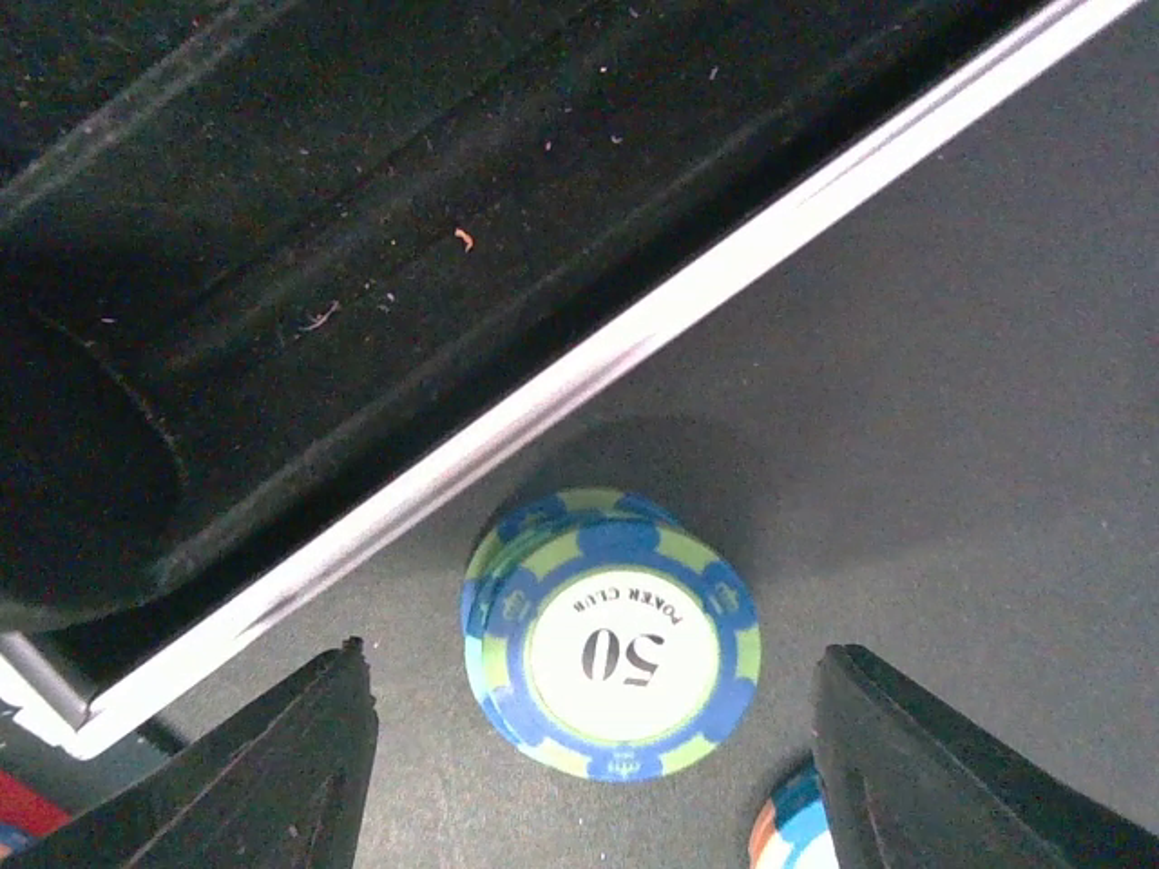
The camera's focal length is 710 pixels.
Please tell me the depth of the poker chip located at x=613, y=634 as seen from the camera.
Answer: about 9.7 cm
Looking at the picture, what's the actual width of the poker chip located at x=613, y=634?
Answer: about 4.2 cm
